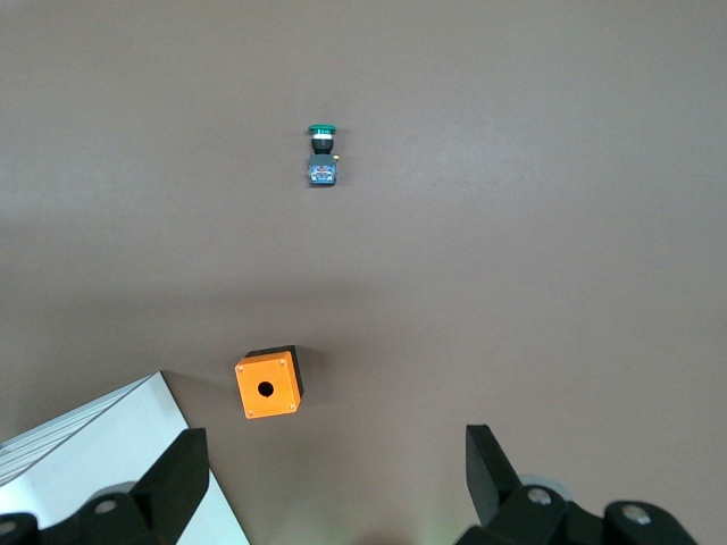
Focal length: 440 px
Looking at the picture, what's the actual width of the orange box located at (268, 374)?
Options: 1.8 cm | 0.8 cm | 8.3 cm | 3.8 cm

8.3 cm

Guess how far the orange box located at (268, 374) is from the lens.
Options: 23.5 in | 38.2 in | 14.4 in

23.5 in

